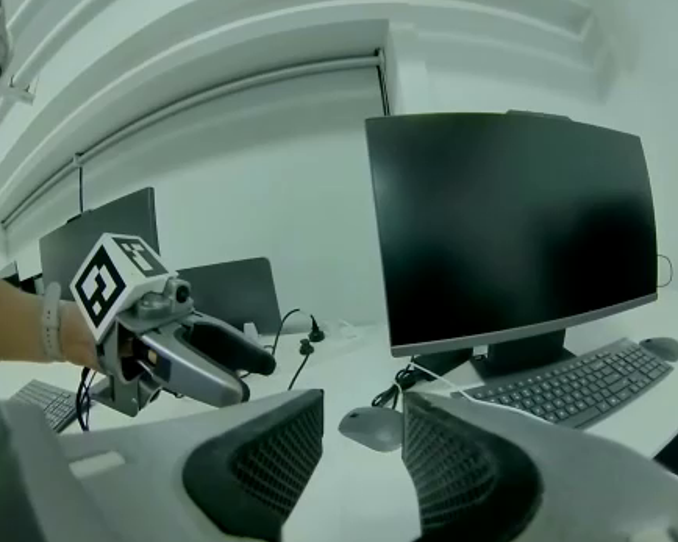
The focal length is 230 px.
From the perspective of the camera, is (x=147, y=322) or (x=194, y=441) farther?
(x=147, y=322)

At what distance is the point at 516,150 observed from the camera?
0.826 feet

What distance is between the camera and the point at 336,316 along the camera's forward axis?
949mm

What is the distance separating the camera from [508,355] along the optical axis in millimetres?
349

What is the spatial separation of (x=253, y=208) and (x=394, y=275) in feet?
2.582

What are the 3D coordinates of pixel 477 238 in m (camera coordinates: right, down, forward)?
(0.176, -0.043, 0.270)

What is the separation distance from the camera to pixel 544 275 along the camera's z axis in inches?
10.13

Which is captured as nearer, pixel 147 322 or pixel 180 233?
pixel 147 322

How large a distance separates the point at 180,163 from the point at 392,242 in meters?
1.086

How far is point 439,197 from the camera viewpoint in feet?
0.897

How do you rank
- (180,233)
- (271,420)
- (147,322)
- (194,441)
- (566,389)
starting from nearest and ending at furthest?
(194,441) < (271,420) < (147,322) < (566,389) < (180,233)

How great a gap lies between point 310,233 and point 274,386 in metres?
0.597

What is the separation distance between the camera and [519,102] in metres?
0.608

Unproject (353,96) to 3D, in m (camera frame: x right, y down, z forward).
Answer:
(0.046, -0.703, 0.825)

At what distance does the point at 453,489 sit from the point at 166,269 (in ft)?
0.946

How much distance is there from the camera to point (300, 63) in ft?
2.587

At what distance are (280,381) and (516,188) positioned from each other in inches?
21.24

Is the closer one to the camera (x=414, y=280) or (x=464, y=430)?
(x=464, y=430)

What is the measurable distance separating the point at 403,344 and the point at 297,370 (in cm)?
28.7

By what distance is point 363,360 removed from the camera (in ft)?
1.654

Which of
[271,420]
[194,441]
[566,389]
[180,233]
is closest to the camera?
[194,441]

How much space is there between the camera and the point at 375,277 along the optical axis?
3.020 ft

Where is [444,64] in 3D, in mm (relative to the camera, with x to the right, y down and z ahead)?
(346, -723, 618)
